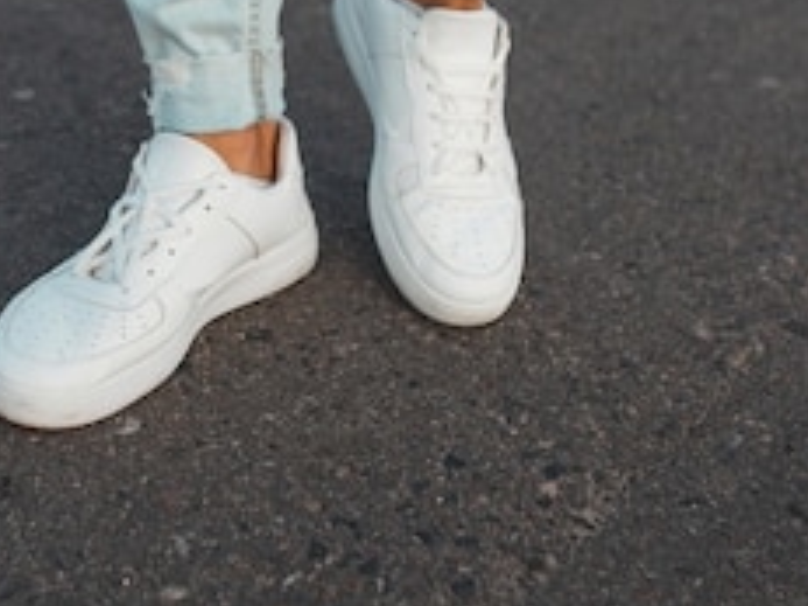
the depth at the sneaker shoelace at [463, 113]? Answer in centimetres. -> Roughly 176.3 centimetres.
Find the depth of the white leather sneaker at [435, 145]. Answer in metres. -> It's about 1.755 metres away.
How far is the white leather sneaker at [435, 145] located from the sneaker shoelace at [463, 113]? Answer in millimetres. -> About 30 millimetres.
